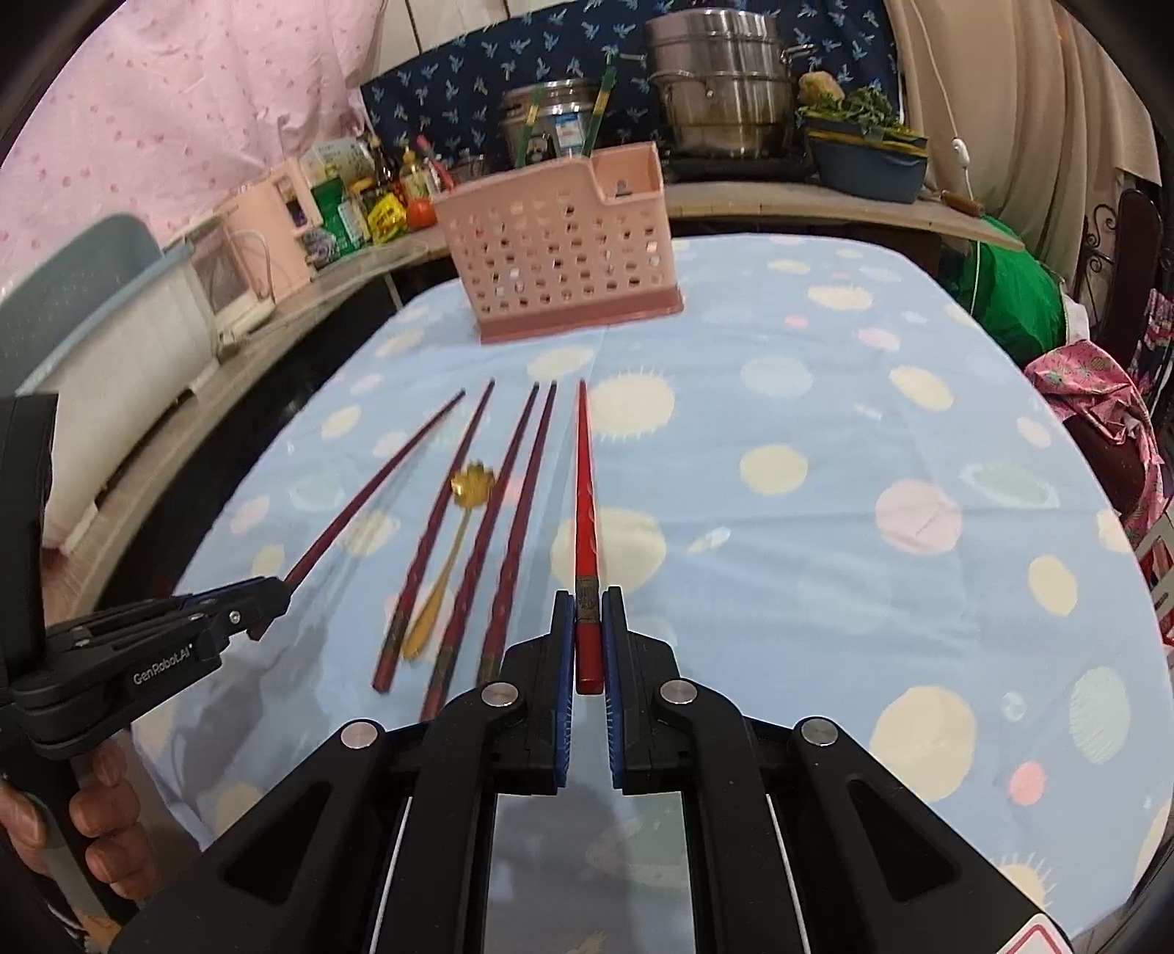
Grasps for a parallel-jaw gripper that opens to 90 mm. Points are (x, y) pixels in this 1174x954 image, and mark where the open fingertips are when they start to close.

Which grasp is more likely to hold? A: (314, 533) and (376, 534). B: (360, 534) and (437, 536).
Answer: A

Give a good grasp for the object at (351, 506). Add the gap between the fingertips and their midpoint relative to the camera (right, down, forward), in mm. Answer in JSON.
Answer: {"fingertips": [[317, 528], [377, 529]], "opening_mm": 57, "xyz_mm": [-151, 22, 251]}

